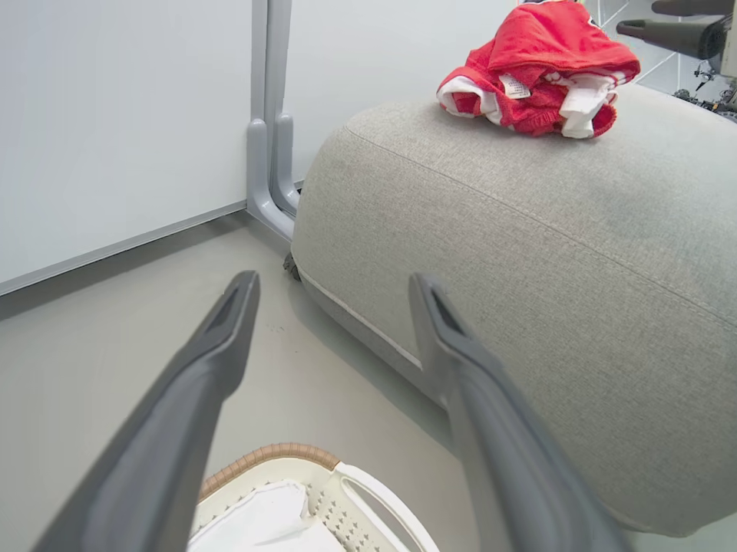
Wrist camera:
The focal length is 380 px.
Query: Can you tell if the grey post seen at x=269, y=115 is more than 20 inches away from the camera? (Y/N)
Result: Y.
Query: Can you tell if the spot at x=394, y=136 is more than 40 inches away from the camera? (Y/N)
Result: N.
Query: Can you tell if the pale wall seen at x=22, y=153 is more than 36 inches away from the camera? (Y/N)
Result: N.
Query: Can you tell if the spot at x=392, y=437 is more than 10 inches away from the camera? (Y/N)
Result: Y.
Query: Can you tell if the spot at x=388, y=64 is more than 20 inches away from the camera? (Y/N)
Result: Y.
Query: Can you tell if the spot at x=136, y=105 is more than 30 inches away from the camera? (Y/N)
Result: N.
